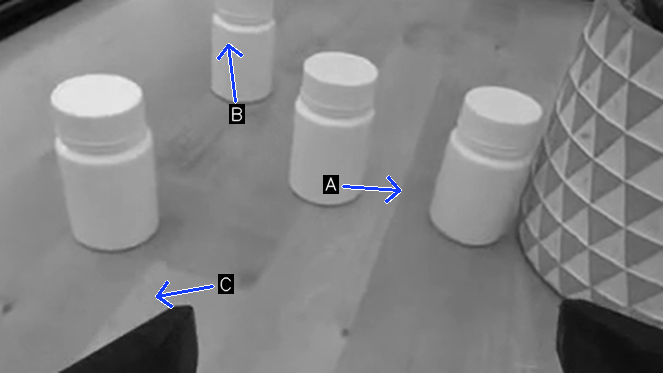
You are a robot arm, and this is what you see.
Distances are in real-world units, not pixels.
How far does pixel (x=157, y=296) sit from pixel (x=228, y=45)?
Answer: 179mm.
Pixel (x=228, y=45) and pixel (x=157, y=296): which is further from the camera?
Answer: Pixel (x=228, y=45).
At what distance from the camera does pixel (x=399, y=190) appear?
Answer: 333mm.
